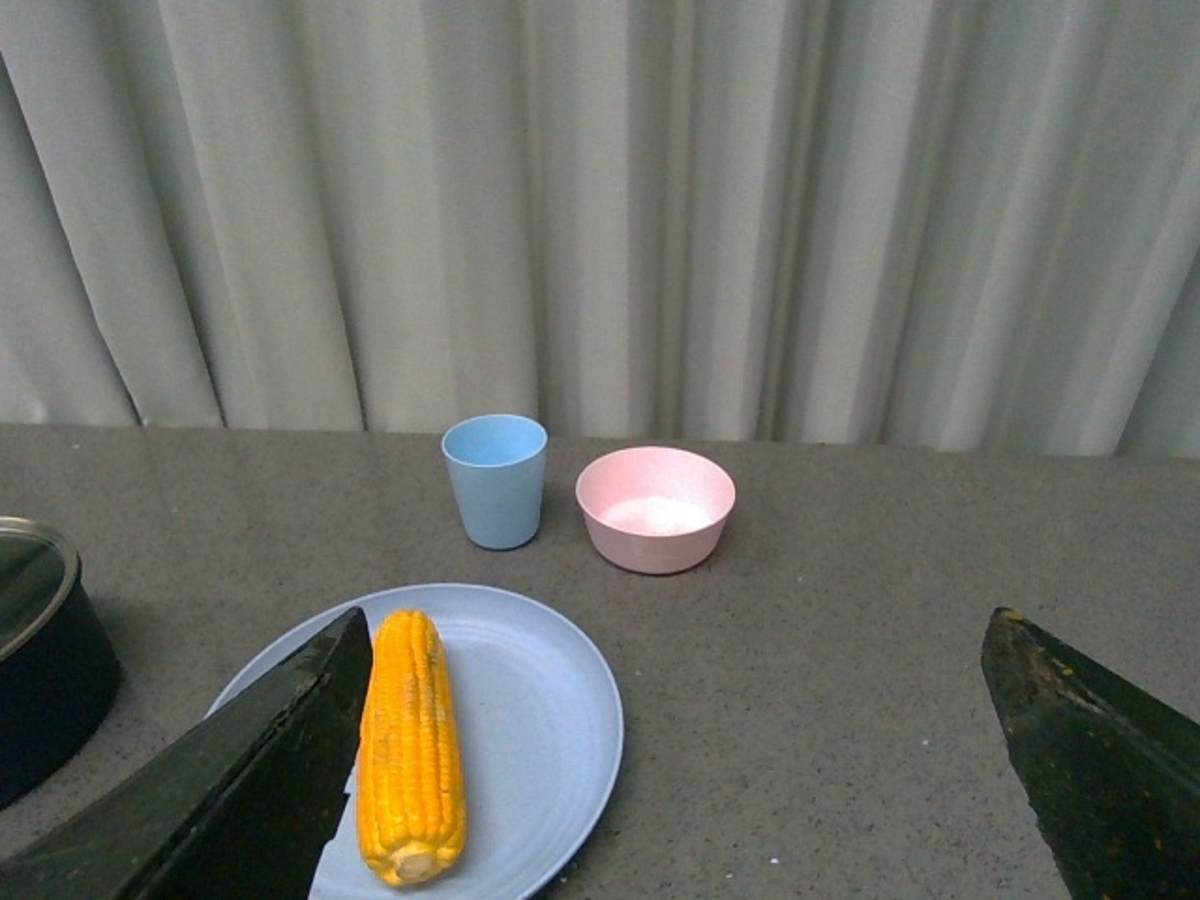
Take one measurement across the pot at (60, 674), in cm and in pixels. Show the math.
True span: about 12.9 cm
Edges: (59, 765), (60, 535)
Span in the image = sqrt((60 - 59)^2 + (765 - 535)^2) = 230 px
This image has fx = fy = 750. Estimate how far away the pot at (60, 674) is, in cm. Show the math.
Distance = focal length * true span / span in the image = 750 * 12.9 / 230 = 42.1 cm
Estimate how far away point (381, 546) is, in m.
0.572
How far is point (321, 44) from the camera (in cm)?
57.4
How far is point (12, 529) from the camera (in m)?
0.446
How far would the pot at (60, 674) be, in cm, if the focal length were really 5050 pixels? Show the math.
Distance = focal length * true span / span in the image = 5050 * 12.9 / 230 = 283.2 cm
